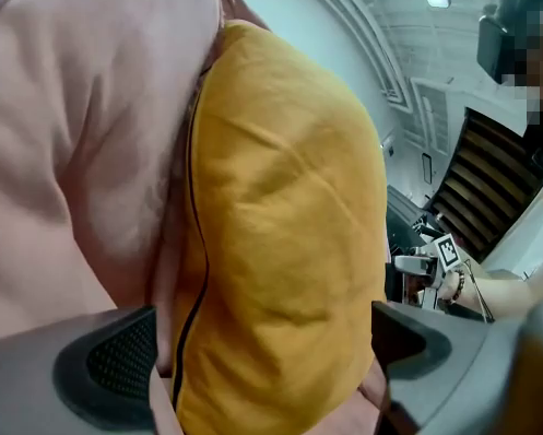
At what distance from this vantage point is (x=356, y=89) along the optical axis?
196.7cm

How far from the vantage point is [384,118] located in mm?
2426

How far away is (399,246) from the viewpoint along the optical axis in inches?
36.46

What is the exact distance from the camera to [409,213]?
1.387 meters

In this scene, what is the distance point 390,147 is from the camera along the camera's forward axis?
2.872 meters

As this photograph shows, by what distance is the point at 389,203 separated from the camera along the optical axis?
157.3cm

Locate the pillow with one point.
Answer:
(275, 278)

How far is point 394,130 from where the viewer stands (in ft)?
8.743
